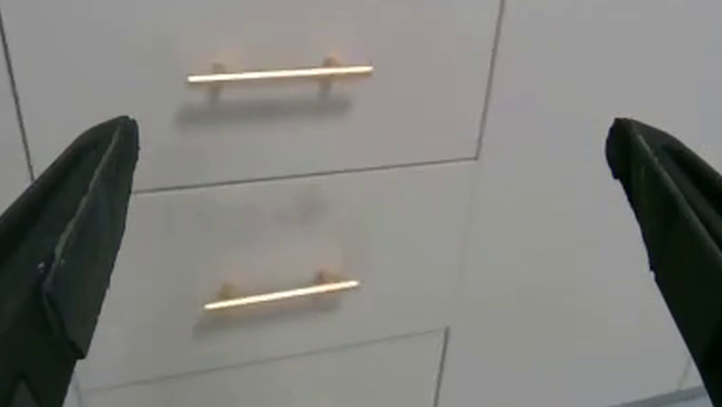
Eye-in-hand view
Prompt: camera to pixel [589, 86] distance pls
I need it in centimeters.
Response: 65.6 cm

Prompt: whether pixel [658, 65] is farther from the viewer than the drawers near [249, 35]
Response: yes

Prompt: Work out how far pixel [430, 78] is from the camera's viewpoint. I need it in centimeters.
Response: 56.8 cm

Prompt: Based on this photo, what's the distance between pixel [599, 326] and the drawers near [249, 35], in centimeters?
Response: 65.8 cm

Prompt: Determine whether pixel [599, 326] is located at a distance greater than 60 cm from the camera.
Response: yes

